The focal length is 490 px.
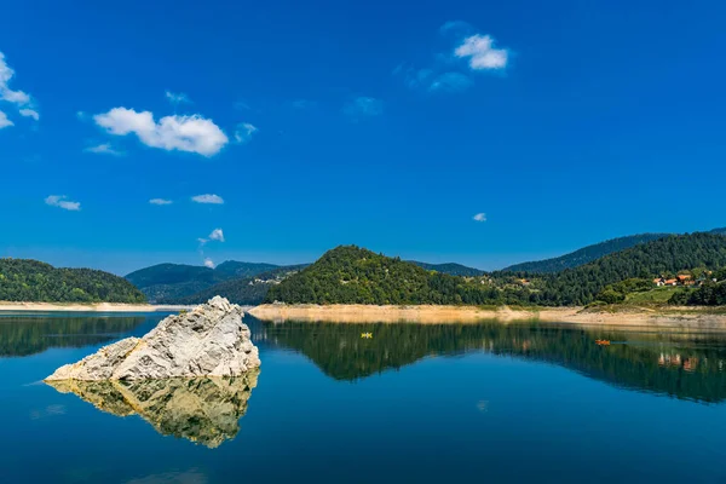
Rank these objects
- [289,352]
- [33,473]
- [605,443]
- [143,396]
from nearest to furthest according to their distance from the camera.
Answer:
[33,473] → [605,443] → [143,396] → [289,352]

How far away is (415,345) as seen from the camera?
7119cm

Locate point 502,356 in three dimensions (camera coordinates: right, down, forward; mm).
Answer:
(17193, 14067, 60156)

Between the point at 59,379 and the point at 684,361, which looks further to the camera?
the point at 684,361

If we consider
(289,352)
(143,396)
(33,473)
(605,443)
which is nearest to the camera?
(33,473)

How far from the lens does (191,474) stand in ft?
62.8

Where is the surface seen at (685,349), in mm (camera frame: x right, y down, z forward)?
(42060, 13968, 63781)

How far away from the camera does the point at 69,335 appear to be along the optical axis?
72.2 meters

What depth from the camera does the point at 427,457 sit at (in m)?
21.6

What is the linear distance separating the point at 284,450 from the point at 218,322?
21.0 meters

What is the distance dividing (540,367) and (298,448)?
35.6 metres

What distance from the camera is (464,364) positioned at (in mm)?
52344

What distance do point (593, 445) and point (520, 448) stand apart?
380 cm

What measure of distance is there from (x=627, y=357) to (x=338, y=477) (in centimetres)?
4920

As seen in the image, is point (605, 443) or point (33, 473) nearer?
point (33, 473)

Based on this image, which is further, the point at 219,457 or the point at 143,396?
the point at 143,396

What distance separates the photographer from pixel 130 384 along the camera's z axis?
3594 centimetres

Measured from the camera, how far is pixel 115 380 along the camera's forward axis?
36.8 metres

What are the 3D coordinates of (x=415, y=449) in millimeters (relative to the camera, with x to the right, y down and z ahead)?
(2457, 9688, 22828)

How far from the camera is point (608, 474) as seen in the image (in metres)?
19.9

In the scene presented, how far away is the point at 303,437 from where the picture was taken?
24750mm

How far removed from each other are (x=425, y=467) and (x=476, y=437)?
553 cm

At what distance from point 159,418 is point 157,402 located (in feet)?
12.3
